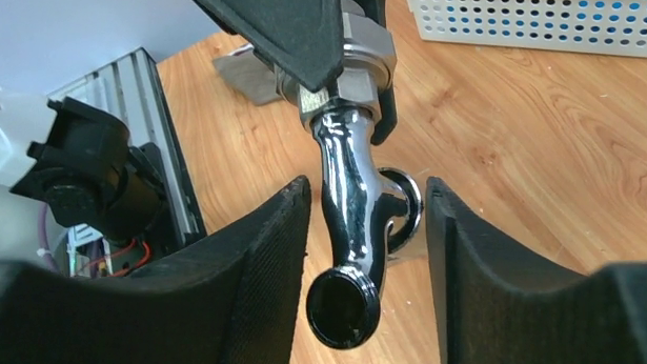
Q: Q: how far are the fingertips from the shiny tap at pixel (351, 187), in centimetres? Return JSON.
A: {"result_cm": 2.2}
